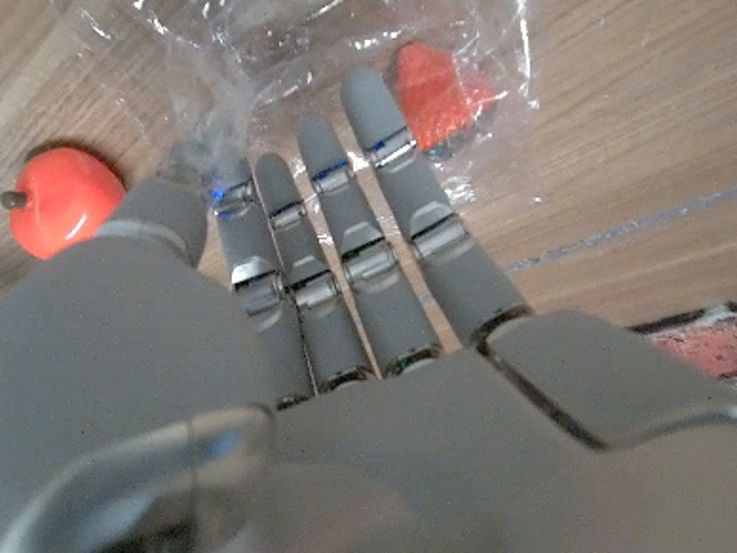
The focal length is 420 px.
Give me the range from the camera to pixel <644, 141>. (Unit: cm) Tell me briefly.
The distance between the lens and pixel <644, 141> is 28.7 centimeters.
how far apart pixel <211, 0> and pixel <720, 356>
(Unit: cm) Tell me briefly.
As the crow flies, pixel <211, 0> to pixel <720, 356> is 62.0 centimeters.
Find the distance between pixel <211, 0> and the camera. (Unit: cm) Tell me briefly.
The distance between the lens and pixel <211, 0> is 15.5 centimeters.
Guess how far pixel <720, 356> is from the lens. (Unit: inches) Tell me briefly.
In this image, the depth of pixel <720, 356> is roughly 21.5 inches.
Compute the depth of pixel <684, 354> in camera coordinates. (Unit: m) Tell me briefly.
From where the picture was taken, pixel <684, 354> is about 0.561 meters away.
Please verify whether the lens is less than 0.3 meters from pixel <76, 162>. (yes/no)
Yes.
